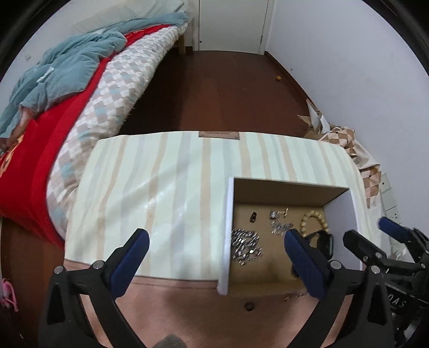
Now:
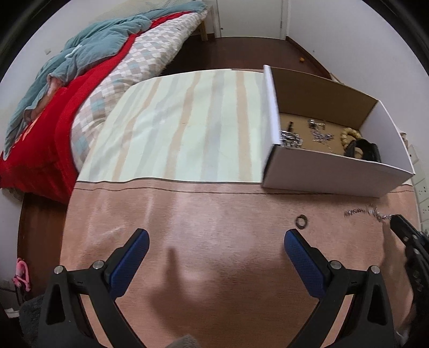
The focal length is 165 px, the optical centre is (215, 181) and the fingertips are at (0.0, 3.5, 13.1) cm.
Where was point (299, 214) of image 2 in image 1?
[247, 302]
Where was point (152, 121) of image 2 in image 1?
[120, 210]
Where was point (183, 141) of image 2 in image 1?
[152, 241]
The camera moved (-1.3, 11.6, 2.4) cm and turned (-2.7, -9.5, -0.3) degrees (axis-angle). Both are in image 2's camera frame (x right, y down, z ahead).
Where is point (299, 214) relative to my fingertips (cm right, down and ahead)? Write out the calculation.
Same point in image 1: (247, 302)
Lens distortion: too large to triangulate
Depth ~ 14.3 cm
Right of the camera ~ 8.1 cm
Down from the camera ~ 3.2 cm
Offset = (right, down, depth) - fingertips = (8.1, 3.2, 14.3) - (0.0, 3.5, 13.1) = (8.1, -0.3, 1.2) cm
Between the fingers? no
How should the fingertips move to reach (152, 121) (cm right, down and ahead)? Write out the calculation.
Same point in image 1: (120, 210)
Lens distortion: too large to triangulate
Depth ~ 21.2 cm
Right of the camera ~ -9.1 cm
Down from the camera ~ -8.6 cm
Offset = (right, down, depth) - fingertips = (-9.1, -8.6, 21.2) - (0.0, 3.5, 13.1) = (-9.1, -12.1, 8.1) cm
Between the fingers? no
